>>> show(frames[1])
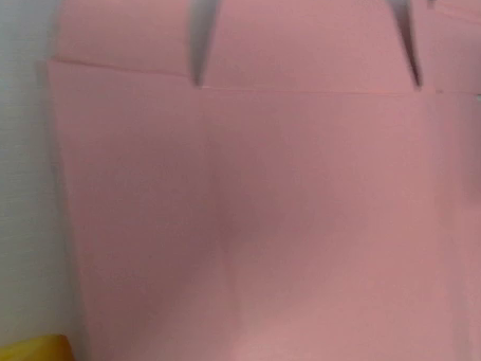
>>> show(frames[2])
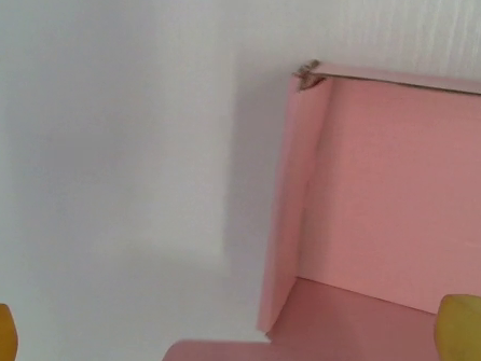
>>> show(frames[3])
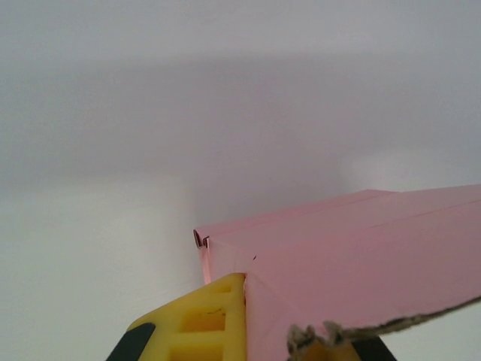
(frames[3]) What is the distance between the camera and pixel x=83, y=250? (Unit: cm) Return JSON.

{"value_cm": 23}

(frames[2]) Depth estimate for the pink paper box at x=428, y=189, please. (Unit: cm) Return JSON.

{"value_cm": 17}

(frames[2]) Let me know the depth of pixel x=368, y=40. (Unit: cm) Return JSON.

{"value_cm": 16}

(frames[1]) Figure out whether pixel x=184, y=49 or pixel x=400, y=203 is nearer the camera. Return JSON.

{"value": "pixel x=184, y=49"}

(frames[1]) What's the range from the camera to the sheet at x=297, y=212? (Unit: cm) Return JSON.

{"value_cm": 14}

